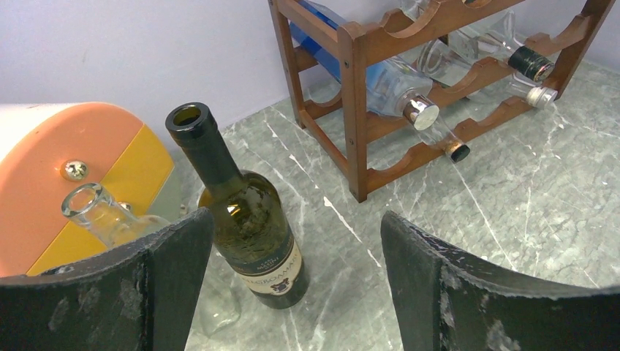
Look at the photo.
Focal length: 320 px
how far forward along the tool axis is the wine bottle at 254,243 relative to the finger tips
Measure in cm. Around 4.6 cm
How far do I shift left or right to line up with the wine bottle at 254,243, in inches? Left by 1.6 in
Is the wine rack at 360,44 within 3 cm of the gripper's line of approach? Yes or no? No
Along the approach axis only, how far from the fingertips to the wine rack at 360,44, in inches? Around 8.0 in
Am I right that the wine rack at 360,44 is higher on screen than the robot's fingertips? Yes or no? Yes
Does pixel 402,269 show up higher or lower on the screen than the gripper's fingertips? Lower
